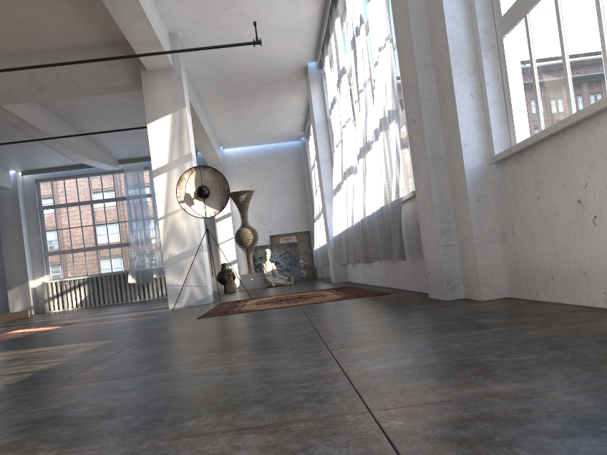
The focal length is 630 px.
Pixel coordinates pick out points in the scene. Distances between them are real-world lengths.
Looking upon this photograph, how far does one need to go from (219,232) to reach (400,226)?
12.6 m

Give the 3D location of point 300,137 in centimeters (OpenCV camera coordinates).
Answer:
(-9, -251, 1784)

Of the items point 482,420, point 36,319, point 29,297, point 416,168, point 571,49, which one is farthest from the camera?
point 29,297

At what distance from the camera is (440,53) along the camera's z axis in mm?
4186

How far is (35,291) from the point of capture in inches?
701

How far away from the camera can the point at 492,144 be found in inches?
153

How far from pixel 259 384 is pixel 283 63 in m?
9.96

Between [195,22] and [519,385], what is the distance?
8.53 metres

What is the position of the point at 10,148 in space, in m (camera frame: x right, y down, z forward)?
(-6.84, -1.84, 15.01)

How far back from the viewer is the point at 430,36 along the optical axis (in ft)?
14.3

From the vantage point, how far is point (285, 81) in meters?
12.4

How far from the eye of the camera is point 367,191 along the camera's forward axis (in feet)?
22.4

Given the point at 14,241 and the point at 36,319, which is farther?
the point at 14,241

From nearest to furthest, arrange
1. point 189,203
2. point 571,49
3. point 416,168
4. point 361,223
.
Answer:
point 571,49
point 416,168
point 361,223
point 189,203

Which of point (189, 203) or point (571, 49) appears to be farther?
point (189, 203)

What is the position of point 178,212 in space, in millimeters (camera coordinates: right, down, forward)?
(-1808, -210, 9228)

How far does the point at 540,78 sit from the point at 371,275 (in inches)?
206

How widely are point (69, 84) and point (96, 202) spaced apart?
29.5 feet

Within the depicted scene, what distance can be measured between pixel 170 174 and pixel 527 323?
24.1ft

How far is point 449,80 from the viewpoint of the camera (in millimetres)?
4065

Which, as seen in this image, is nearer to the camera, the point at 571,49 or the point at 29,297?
the point at 571,49

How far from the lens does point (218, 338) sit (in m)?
3.65

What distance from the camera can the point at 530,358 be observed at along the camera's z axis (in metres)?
1.79
